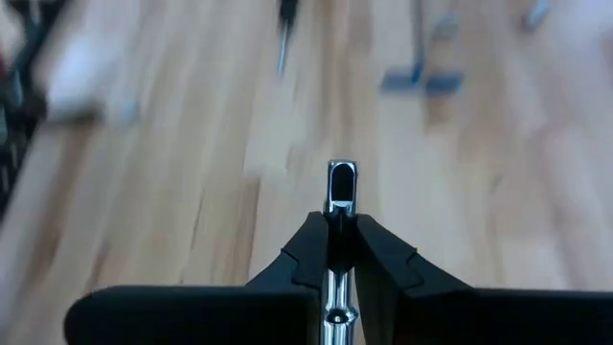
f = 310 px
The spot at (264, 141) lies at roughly 31.6 centimetres from the camera.
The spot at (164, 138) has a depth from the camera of 33.6 centimetres.
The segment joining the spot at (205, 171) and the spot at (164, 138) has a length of 6.9 centimetres.
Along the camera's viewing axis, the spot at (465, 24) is 34.6 centimetres out.
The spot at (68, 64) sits 41.0 centimetres from the camera.
